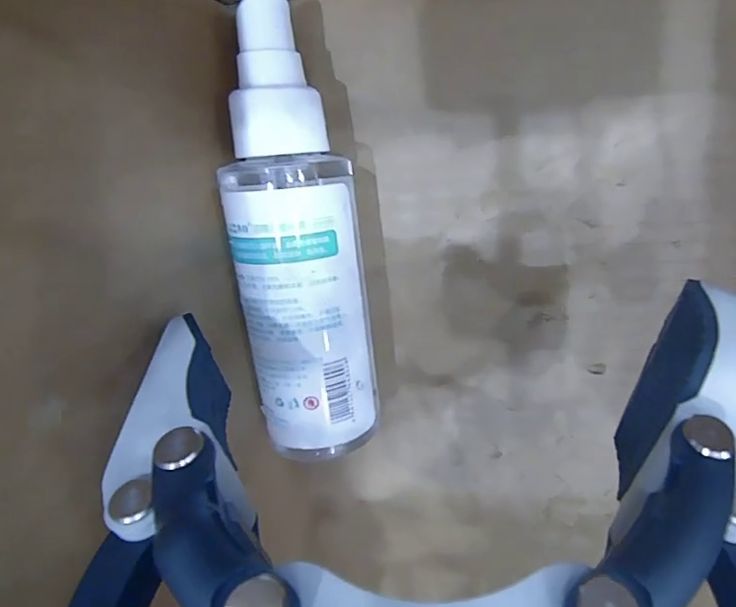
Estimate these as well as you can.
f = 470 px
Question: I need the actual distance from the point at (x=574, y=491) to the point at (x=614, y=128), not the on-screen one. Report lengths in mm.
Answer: 140 millimeters or so.

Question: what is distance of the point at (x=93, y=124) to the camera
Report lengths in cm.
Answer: Close to 11.9 centimeters.

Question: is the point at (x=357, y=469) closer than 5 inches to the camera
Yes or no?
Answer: no

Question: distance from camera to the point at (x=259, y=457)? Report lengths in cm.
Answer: 18.8 centimeters or so.

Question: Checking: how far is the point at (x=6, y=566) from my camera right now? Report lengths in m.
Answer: Looks like 0.107 meters.

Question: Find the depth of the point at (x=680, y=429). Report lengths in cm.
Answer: That's 7.2 centimeters.

